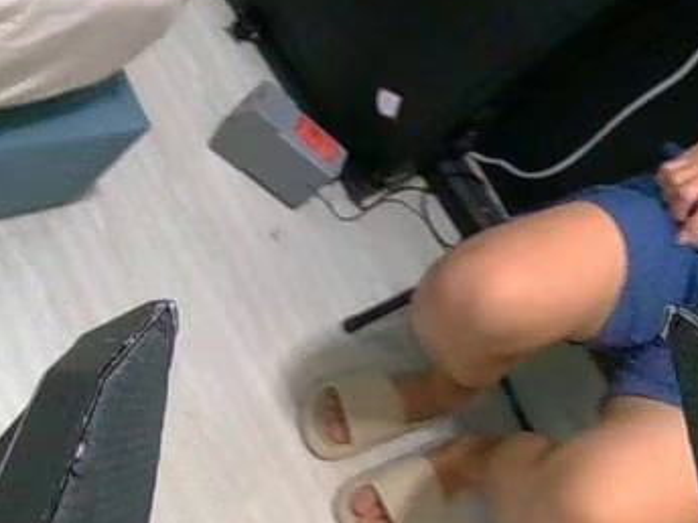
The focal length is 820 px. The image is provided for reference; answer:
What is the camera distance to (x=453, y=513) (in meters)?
1.214

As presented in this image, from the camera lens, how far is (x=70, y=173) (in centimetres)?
91.7

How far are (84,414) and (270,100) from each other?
113.3cm

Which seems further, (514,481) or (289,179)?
(289,179)

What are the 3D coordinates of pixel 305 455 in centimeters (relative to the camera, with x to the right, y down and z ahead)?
(-5.8, 25.6, 110.0)

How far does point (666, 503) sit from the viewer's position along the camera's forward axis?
2.543ft

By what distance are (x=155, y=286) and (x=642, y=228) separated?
0.601 metres

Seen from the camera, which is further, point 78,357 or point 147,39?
point 147,39

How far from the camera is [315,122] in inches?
53.24

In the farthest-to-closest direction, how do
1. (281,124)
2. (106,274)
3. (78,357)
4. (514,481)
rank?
(281,124) → (106,274) → (514,481) → (78,357)

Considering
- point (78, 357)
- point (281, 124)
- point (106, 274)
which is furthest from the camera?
point (281, 124)

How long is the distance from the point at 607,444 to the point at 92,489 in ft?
2.562

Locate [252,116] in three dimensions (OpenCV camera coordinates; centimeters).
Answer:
(-13.8, -20.8, 116.7)

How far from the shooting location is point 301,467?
1.087m

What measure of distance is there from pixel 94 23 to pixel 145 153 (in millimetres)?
478

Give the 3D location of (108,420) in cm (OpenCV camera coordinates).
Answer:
(-2.5, 1.6, 8.5)

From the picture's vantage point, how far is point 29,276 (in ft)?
3.152

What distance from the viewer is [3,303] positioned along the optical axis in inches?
36.46

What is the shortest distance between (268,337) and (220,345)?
0.274 ft

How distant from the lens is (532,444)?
2.978ft

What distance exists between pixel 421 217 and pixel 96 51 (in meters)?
0.864

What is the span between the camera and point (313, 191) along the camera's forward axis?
1251 millimetres

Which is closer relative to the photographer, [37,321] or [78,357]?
[78,357]
